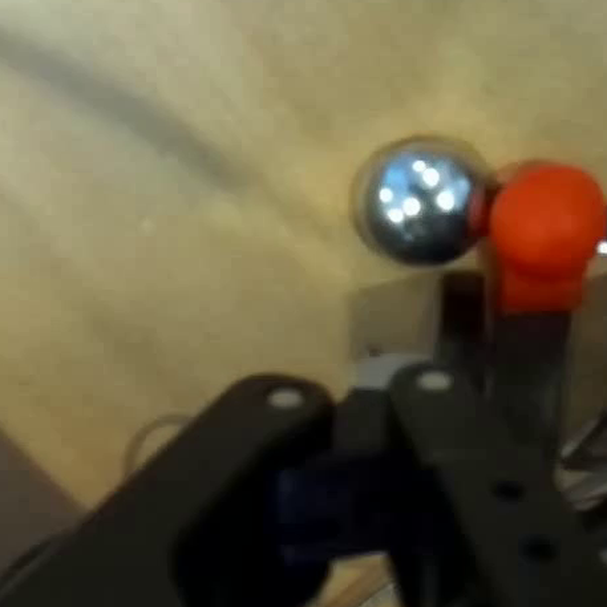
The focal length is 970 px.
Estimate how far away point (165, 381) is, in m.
0.174
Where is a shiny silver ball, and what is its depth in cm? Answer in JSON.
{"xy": [419, 194], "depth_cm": 15.7}
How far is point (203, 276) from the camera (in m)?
0.166
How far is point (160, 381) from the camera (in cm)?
17.4
